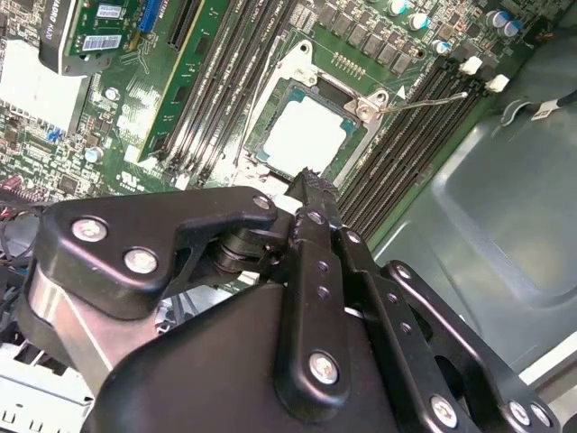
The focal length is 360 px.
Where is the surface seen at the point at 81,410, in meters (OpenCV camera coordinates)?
(-0.143, 0.136, 0.246)

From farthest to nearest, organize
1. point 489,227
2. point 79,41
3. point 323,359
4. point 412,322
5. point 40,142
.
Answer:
point 40,142, point 489,227, point 79,41, point 412,322, point 323,359

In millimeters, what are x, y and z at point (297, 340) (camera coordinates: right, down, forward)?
(2, 23, 65)

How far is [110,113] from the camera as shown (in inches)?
9.11

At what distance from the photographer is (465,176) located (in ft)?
0.730

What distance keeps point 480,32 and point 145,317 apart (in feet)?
0.759

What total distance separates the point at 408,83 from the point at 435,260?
0.108 meters

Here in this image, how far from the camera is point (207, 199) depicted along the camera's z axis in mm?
101

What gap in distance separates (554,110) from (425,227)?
0.305 feet

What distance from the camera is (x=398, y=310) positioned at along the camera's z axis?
0.090 meters

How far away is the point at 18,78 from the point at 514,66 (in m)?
0.300

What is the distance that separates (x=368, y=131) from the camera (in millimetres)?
232

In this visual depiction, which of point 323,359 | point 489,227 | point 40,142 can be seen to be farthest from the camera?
point 40,142

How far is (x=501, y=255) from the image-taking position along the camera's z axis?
6.59 inches

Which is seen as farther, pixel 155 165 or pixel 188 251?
pixel 155 165

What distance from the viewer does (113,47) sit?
182 mm

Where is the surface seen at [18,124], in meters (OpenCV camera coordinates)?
(-0.179, -0.060, 0.236)

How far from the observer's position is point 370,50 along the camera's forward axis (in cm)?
20.5

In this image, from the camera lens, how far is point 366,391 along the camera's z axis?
0.229ft

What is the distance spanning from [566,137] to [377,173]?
105mm

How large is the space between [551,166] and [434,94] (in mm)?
82

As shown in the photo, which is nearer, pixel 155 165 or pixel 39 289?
pixel 39 289
